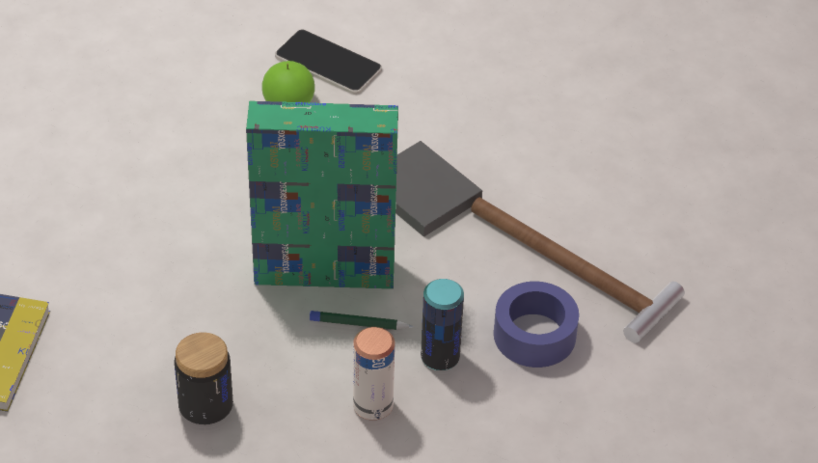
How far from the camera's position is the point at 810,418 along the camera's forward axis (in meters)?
2.574

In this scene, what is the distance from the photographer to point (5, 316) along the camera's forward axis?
2635 millimetres

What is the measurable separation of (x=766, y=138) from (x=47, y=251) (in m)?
1.079

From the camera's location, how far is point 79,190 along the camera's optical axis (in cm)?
282.8

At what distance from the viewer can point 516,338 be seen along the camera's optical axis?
2.593 metres

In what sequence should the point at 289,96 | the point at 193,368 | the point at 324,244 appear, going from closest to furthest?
1. the point at 193,368
2. the point at 324,244
3. the point at 289,96

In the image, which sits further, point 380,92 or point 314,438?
point 380,92

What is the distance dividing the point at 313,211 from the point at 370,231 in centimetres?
8.4

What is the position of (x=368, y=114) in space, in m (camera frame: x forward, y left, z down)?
(2.513, 0.052, -0.151)

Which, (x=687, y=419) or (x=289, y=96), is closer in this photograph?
(x=687, y=419)

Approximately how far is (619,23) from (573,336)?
693 mm

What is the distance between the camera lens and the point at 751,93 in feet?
9.857

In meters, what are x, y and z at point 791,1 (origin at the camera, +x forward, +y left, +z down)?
(3.157, -0.620, -0.373)

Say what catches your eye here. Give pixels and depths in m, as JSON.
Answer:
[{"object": "phone", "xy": [329, 61], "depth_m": 3.019}, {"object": "box", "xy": [430, 189], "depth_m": 2.815}]

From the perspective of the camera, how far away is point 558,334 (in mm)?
2600

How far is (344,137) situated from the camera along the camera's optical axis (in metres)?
2.498

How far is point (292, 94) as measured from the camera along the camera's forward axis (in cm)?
289.8

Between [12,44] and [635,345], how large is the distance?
110.1 cm
